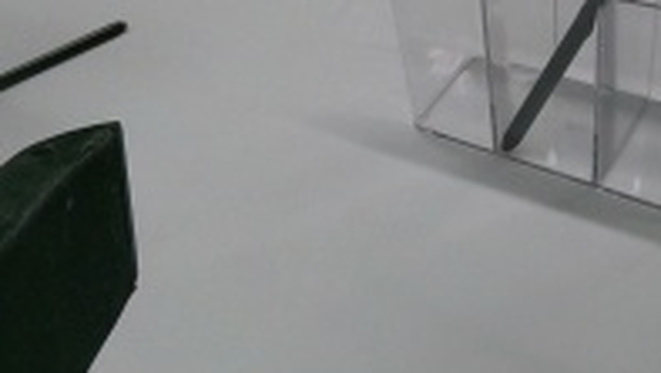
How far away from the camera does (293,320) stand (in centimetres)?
25.8

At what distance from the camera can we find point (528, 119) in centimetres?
26.5

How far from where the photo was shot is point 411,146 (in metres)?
0.308

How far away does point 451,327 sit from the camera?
0.242m

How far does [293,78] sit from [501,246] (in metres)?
0.146

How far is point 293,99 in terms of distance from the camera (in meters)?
0.346

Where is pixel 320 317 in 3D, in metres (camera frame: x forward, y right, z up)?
(0.257, -0.003, -0.044)

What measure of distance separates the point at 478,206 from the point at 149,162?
15.2 cm

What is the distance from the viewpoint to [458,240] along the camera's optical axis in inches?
10.49

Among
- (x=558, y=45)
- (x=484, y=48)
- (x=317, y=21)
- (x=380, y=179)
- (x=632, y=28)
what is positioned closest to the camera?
(x=632, y=28)

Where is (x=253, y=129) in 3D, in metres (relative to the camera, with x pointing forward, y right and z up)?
(0.338, -0.035, 0.027)

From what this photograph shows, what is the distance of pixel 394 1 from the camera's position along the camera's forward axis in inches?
10.59

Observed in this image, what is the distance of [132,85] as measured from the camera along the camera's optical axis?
38.4cm

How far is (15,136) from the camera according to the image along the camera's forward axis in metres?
0.373

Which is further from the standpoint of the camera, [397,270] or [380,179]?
[380,179]

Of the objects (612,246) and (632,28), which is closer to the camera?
(632,28)

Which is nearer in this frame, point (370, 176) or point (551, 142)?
point (551, 142)

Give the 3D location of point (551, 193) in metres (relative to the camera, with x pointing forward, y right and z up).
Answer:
(0.273, 0.084, -0.003)

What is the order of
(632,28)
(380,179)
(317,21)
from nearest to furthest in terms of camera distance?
(632,28), (380,179), (317,21)

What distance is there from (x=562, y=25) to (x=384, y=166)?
102mm

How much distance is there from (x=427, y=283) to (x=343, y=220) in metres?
0.046

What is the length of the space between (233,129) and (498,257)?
14.3 cm

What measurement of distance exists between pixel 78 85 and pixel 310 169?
15.8 centimetres
